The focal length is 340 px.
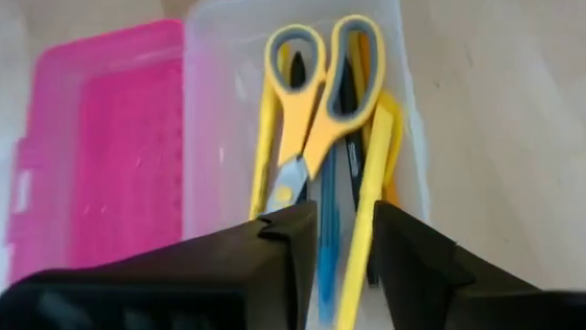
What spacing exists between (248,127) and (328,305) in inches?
4.88

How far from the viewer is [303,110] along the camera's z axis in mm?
205

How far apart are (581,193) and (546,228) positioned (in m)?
0.026

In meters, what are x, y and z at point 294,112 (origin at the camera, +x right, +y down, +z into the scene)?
(0.001, -0.032, 0.207)

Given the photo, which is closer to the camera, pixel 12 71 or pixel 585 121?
pixel 585 121

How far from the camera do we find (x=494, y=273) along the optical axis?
6.4cm

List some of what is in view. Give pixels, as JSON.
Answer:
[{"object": "yellow pen", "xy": [370, 210]}]

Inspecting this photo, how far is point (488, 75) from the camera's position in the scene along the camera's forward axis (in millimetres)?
199

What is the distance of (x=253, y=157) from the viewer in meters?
0.227

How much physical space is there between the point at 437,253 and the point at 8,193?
34.4 cm

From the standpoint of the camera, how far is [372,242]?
18.7cm

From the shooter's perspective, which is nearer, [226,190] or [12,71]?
[226,190]

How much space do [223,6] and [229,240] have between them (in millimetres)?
193

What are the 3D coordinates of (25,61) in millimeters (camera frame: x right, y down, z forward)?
(-245, -95, 314)

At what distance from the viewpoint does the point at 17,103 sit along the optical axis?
1.005ft

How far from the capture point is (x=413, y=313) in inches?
2.89

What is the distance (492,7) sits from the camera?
0.206 meters

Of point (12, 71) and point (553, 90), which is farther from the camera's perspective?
point (12, 71)
